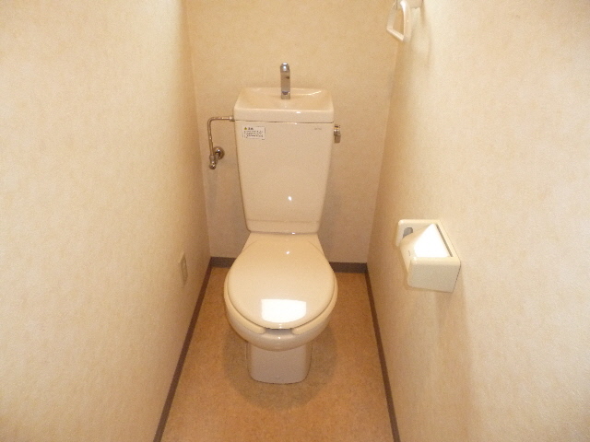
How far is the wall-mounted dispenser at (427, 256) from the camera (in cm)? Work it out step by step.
Opposite edges: (427, 219), (427, 290)
Physical size ≈ 15.8 cm
Size in pixels = 290 - 219 = 71 px
Focal length ≈ 410 px
Distance = focal length · physical size / size in pixels = 410 · 15.8 / 71 = 91.2 cm
